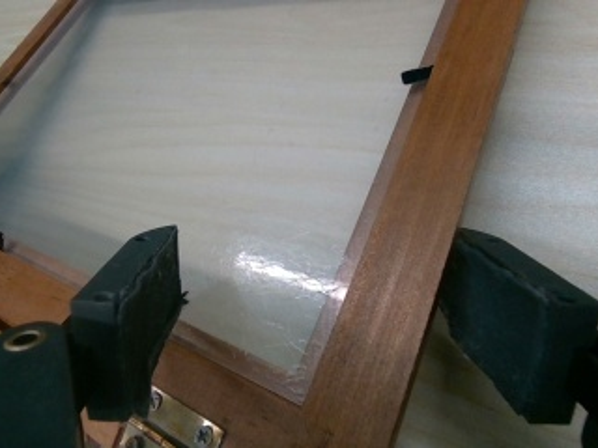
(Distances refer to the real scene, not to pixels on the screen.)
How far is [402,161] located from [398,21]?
0.289ft

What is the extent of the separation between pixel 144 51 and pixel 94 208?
9.3 centimetres

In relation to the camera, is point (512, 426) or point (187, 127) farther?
point (187, 127)

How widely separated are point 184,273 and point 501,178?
0.386 feet

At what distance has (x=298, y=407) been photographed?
3.17 inches

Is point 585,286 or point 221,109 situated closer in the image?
point 585,286

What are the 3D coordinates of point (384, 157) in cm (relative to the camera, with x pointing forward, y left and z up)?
(13.9, -2.8, 2.2)

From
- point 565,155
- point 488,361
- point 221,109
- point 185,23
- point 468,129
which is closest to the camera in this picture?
point 488,361

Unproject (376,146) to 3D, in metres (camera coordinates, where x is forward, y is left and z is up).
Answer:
(0.146, -0.027, 0.028)

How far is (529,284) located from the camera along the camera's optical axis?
0.067 m

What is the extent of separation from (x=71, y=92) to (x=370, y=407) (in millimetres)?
247

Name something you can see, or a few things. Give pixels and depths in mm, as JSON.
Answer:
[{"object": "brass hinge", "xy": [180, 420], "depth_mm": 86}]

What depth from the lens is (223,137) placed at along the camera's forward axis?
176 millimetres

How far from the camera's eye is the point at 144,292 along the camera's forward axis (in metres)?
0.071

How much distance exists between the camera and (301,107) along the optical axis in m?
0.165

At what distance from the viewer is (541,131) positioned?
0.417 ft

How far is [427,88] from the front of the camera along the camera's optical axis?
0.109m

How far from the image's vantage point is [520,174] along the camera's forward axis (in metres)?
0.125
